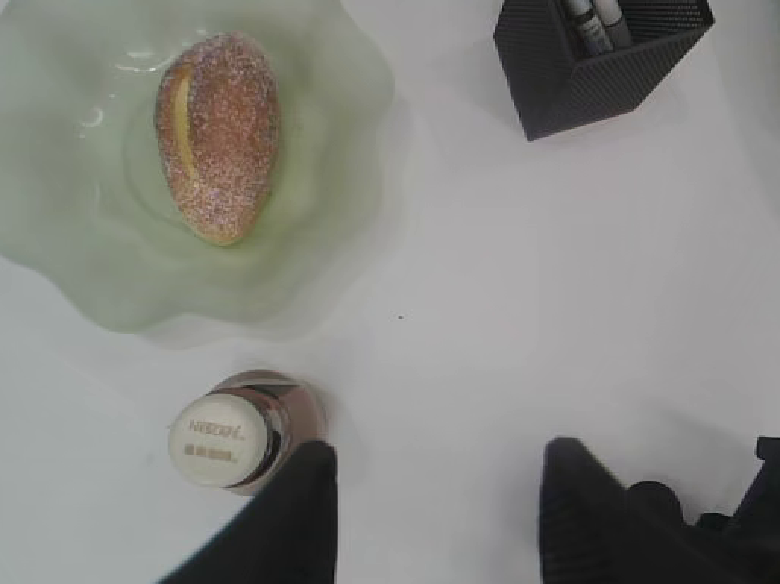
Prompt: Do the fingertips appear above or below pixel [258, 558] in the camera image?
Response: The fingertips appear above pixel [258, 558] in the camera image.

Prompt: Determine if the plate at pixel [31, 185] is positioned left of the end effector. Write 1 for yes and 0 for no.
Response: 1

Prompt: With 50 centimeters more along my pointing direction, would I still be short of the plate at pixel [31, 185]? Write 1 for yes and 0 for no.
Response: 0

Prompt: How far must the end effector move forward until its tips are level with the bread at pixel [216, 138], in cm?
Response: It's 27.8 centimeters.

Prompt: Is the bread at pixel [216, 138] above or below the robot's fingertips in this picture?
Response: The bread at pixel [216, 138] appears above the robot's fingertips in the picture.

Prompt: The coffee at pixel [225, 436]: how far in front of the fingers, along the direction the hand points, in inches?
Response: 4.8 inches.

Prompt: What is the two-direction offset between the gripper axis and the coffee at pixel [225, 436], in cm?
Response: Go 7.2 centimeters left and 6.5 centimeters down.

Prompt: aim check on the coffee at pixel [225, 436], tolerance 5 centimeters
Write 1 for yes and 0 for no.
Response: 0

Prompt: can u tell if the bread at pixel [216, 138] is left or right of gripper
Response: Should be left.

